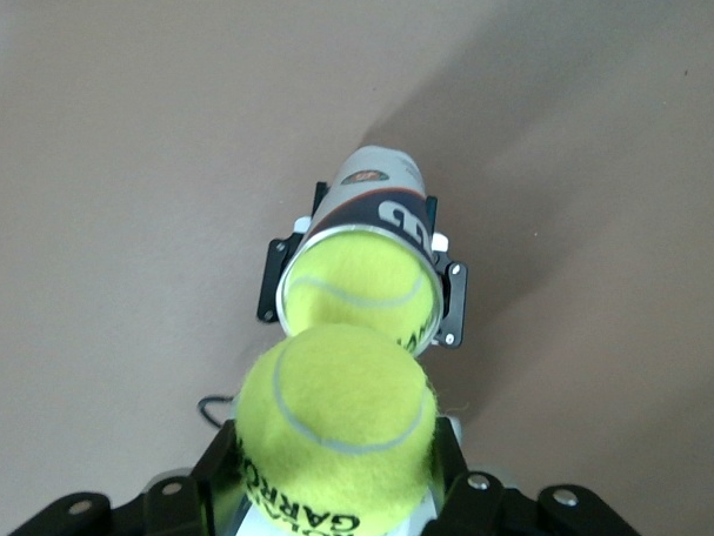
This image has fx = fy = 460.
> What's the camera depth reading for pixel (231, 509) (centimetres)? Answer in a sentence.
That's 13.3 centimeters.
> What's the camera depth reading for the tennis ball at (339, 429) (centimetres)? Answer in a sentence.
That's 12.1 centimeters.
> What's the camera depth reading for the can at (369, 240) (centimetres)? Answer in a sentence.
That's 18.0 centimeters.
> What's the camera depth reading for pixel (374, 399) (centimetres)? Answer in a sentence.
That's 12.6 centimeters.
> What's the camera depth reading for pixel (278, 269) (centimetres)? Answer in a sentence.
That's 30.0 centimeters.
